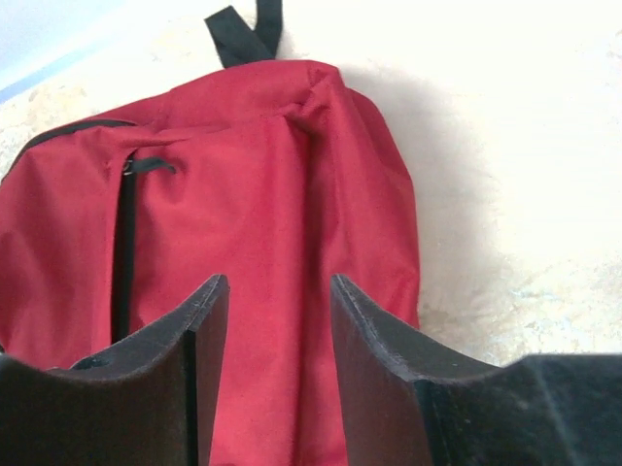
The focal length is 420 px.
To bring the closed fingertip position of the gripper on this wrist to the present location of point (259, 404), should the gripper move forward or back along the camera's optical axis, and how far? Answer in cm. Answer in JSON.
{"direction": "forward", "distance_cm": 8.9}

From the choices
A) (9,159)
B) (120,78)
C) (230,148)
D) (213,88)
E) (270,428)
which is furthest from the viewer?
(9,159)

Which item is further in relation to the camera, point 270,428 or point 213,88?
point 213,88

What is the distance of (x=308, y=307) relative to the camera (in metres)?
0.252

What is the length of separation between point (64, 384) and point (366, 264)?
20.5cm

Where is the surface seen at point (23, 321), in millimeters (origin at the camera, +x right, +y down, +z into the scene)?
(-270, 84, 375)

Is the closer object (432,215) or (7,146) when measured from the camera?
(432,215)

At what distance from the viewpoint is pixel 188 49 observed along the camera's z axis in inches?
16.50

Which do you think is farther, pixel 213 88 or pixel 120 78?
pixel 120 78

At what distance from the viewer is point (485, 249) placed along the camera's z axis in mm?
286

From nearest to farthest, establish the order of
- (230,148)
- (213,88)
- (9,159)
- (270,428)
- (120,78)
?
(270,428) < (230,148) < (213,88) < (120,78) < (9,159)

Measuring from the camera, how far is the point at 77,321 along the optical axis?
0.373 m

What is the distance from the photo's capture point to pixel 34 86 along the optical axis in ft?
1.700

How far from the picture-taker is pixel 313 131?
28.1 centimetres

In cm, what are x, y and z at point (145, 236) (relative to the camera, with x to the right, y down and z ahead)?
(-12.7, 0.3, 31.4)

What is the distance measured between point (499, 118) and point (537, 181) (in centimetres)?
5.0

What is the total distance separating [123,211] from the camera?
0.318 m

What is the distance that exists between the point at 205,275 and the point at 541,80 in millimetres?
259

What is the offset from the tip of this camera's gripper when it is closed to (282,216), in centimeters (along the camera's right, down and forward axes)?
(-0.6, -2.8, 10.9)

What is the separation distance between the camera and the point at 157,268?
306mm

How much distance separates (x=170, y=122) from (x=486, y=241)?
263mm

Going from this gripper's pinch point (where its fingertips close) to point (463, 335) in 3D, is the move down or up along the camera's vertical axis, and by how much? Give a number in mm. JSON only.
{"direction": "down", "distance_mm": 50}

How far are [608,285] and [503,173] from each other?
0.091 meters

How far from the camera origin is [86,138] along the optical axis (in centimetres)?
35.0

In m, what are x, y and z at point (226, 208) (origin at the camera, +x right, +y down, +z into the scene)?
(-0.058, -0.017, 0.287)

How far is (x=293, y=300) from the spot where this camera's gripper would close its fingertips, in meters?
0.100

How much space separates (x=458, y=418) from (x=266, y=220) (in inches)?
8.92
